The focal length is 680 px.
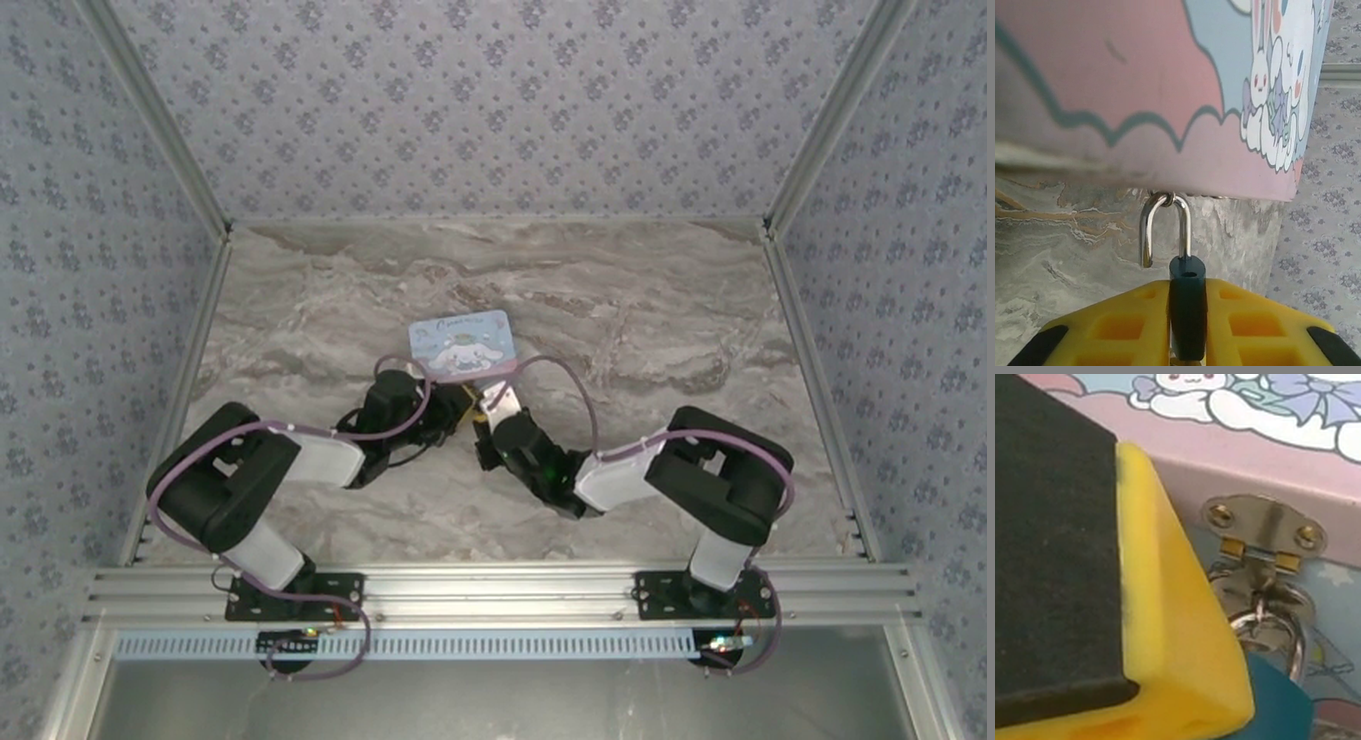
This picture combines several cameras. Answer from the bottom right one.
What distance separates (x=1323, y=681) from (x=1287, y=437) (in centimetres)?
5.8

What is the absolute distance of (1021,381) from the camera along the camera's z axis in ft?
0.275

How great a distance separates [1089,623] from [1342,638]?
8.0 cm

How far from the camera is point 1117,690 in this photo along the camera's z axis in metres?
0.066

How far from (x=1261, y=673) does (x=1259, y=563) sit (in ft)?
0.106

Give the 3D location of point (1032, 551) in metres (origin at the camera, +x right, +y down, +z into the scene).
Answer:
(-0.015, 0.000, 0.070)

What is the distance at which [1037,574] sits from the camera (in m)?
0.069

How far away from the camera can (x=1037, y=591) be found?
0.067 metres

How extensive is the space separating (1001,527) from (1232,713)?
0.123ft

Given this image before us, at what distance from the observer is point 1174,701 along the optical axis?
73mm

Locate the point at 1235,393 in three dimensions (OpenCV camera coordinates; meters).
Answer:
(0.011, -0.030, 0.130)

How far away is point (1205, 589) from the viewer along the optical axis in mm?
89

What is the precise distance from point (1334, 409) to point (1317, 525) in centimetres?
2.4

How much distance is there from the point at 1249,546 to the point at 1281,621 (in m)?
0.016

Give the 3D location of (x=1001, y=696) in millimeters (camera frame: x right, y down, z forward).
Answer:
(-16, 12, 59)

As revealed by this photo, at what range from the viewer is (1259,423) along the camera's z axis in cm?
12.4

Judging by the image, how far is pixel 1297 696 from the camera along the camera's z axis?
0.331 ft

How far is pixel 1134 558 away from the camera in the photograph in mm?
75
